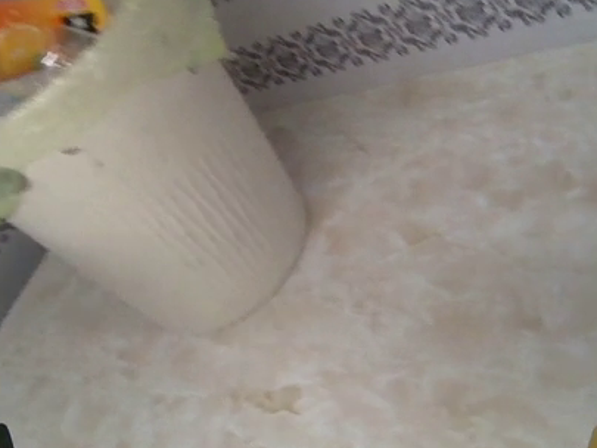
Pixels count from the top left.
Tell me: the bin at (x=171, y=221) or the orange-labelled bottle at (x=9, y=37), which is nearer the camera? The orange-labelled bottle is closer.
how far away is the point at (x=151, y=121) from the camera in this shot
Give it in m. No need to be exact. 0.44 m or so.
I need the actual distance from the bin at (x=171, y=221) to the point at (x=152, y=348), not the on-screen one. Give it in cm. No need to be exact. roughly 20 cm
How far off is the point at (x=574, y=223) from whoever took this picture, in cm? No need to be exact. Estimated at 48 cm.
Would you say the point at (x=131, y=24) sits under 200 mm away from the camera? no
